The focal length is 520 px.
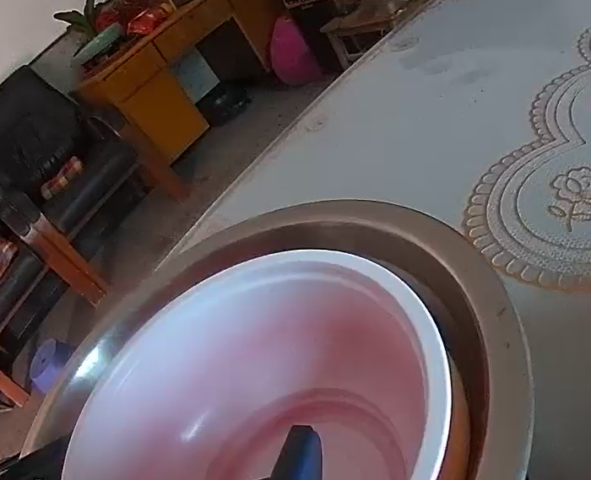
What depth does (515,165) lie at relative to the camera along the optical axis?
0.242m

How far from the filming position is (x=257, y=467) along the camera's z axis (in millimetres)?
151

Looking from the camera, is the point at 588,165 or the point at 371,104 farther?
the point at 371,104

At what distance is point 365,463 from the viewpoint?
0.131 metres

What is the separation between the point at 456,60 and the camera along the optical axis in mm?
360

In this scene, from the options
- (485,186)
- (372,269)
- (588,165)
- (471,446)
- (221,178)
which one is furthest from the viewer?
(221,178)

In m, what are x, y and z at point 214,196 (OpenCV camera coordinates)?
(-0.367, -0.200, 2.333)

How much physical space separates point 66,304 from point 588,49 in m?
2.607

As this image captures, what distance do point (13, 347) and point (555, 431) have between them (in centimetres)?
278.0

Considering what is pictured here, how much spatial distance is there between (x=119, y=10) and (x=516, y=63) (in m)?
2.784

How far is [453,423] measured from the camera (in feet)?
0.304

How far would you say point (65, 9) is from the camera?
8.248 feet

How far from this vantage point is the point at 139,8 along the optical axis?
2.656m

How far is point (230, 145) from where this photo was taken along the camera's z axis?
2.654 m

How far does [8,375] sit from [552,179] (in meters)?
2.476

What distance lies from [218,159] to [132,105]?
529 mm

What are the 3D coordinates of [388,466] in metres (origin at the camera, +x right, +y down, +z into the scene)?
(0.023, 0.060, 0.126)

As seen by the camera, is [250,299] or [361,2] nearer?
[250,299]

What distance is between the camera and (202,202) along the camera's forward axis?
2354mm

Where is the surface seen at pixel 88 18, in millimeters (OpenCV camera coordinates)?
(-1136, -1176, 2431)

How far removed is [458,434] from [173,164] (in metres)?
2.922

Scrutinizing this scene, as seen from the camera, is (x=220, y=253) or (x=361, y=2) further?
(x=361, y=2)

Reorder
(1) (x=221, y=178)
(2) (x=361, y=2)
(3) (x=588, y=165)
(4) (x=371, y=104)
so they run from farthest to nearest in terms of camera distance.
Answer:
(1) (x=221, y=178), (2) (x=361, y=2), (4) (x=371, y=104), (3) (x=588, y=165)
